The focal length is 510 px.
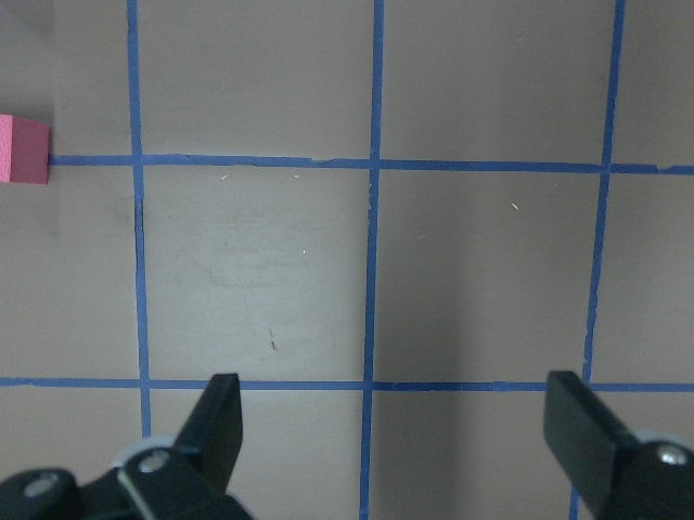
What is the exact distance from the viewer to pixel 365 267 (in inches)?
20.95

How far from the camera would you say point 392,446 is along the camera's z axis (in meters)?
0.56

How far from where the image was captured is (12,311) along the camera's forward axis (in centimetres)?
52.8

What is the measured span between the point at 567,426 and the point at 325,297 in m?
0.42

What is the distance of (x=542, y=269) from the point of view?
1.765 ft

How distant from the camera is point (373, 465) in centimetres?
56.4

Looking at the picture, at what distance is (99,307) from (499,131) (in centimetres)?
45.2

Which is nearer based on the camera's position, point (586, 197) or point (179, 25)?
point (179, 25)

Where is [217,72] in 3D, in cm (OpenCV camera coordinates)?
(-13.7, -18.4, 50.0)

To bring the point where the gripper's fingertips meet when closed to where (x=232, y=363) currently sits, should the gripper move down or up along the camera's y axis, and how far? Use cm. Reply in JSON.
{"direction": "down", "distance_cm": 7.4}

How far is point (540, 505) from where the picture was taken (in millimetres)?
577

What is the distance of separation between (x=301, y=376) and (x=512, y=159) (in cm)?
31.8

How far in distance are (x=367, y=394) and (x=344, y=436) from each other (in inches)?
2.11

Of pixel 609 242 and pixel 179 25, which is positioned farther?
pixel 609 242

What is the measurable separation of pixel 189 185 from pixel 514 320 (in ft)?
1.21

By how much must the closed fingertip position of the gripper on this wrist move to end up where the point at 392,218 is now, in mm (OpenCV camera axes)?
(26, -80, 367)

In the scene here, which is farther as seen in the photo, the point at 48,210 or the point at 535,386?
the point at 535,386

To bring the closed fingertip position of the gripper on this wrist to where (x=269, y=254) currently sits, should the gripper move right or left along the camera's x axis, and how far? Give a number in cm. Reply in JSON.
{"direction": "left", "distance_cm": 10.1}

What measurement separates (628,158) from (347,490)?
18.42 inches

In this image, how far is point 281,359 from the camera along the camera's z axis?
0.54 metres

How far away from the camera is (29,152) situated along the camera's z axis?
476 mm

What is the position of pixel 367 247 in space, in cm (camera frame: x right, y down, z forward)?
(1.2, -1.1, 52.9)

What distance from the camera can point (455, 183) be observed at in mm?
523

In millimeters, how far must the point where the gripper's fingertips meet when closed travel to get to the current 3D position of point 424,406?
421

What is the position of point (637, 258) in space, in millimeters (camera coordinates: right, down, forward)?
(299, 0, 539)
